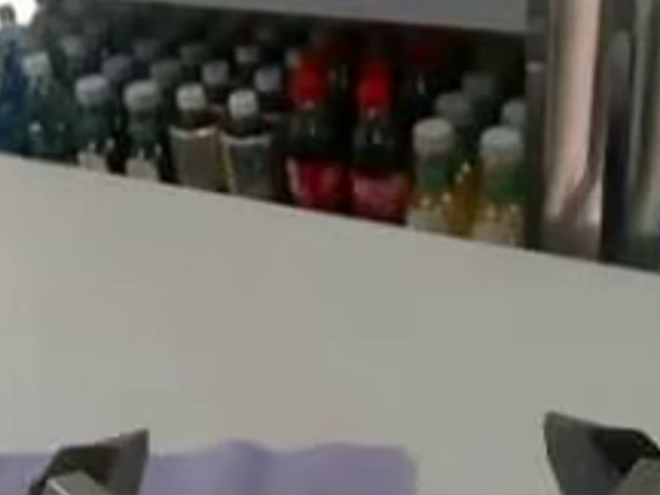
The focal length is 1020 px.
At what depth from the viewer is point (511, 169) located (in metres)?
0.965

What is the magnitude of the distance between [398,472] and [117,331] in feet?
0.418

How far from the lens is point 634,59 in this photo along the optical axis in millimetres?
826

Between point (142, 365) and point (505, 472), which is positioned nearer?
point (505, 472)

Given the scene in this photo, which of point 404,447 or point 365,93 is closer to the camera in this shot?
point 404,447

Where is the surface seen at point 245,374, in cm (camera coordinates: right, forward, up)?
(-2.8, 34.3, -4.3)

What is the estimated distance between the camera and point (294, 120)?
1.054 metres

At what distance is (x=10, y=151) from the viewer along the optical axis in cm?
130.2

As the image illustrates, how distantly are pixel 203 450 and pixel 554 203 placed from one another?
0.633 m

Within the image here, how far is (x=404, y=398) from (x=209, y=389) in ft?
0.215

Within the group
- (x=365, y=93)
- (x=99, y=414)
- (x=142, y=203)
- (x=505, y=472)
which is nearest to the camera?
(x=505, y=472)

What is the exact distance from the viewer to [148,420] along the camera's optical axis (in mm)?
328

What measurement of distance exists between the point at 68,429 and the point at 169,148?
869 mm

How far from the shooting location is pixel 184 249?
415 millimetres

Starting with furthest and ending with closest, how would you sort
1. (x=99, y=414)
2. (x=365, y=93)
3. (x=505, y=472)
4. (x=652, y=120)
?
(x=365, y=93) > (x=652, y=120) > (x=99, y=414) > (x=505, y=472)

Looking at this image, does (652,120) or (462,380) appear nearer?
(462,380)

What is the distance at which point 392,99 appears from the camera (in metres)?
1.013

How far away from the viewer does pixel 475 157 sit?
3.336ft

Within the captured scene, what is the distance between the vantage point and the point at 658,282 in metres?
0.365

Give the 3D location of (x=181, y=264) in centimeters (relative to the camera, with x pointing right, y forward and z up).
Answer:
(-5.9, 40.6, -0.7)

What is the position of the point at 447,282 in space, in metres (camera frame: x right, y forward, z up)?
(0.044, 0.377, -0.013)

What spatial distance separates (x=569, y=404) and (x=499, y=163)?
2.192ft

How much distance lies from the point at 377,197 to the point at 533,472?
75.0 centimetres
